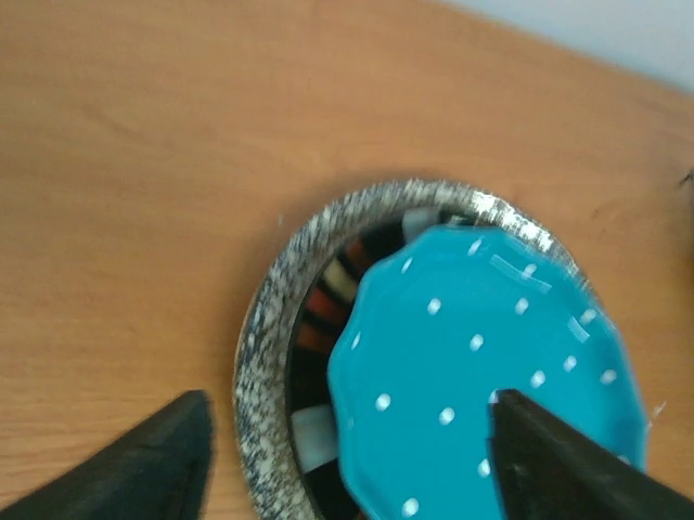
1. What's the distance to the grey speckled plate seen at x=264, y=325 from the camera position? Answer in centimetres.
22.7 cm
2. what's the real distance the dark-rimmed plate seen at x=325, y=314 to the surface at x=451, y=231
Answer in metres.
0.092 m
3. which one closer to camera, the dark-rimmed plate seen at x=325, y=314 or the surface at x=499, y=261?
The dark-rimmed plate seen at x=325, y=314
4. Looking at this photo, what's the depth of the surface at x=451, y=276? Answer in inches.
10.1 in
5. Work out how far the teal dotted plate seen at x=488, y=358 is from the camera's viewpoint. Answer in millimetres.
247 mm
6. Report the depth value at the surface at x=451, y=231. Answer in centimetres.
25.4 cm
